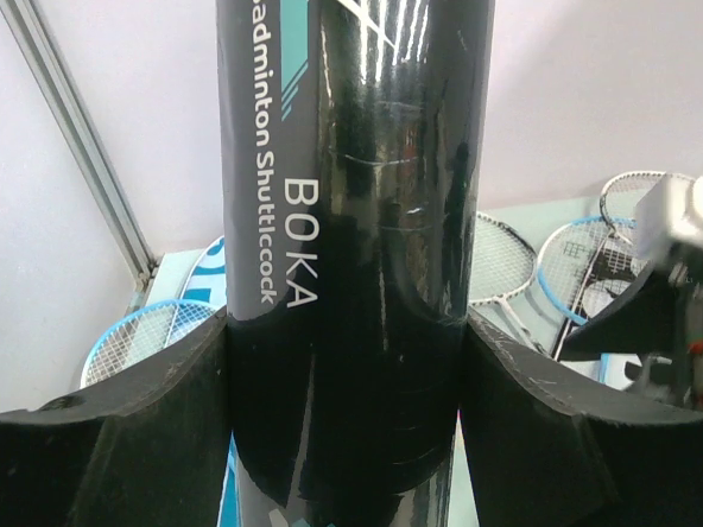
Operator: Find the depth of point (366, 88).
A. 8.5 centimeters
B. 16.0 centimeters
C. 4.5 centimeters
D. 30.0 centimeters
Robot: A. 8.5 centimeters
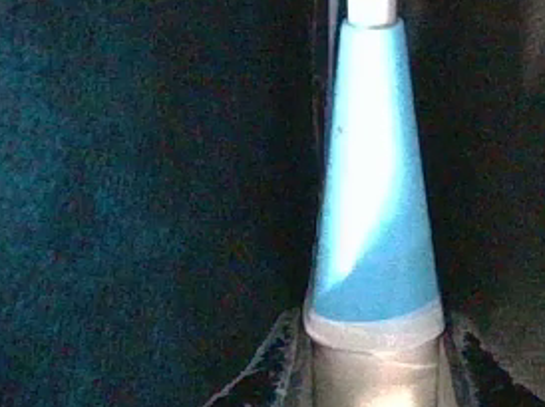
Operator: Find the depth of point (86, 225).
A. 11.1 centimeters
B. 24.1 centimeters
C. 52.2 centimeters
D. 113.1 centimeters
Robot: A. 11.1 centimeters
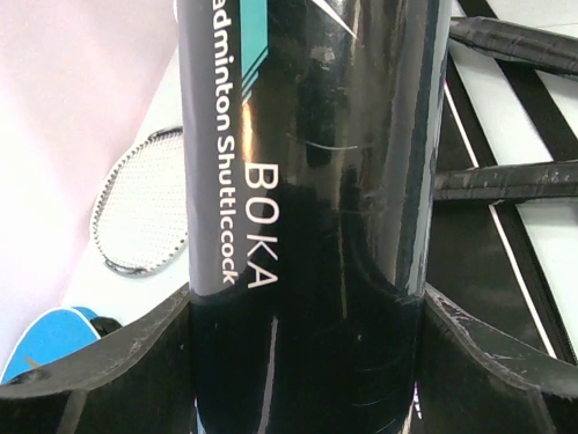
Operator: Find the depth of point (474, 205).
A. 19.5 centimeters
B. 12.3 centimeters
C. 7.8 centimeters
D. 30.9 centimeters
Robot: D. 30.9 centimeters
